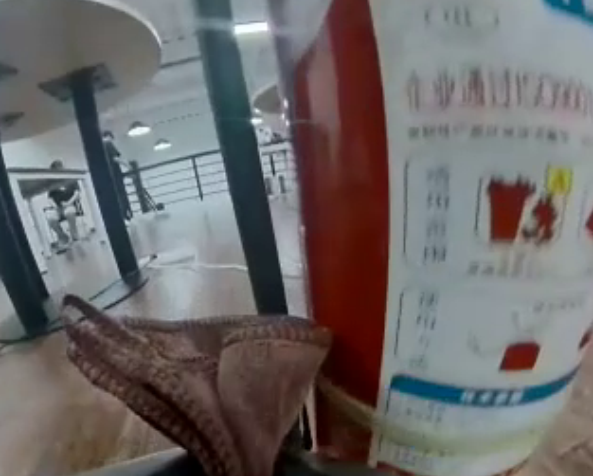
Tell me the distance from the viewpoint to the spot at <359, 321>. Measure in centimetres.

approx. 8.5 centimetres

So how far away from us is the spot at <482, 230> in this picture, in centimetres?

approx. 5.9 centimetres

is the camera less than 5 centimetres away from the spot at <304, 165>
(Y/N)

N

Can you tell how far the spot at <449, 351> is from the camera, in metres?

approx. 0.066 metres

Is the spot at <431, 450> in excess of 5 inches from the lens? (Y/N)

N

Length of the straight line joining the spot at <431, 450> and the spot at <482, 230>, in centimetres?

approx. 6.9 centimetres

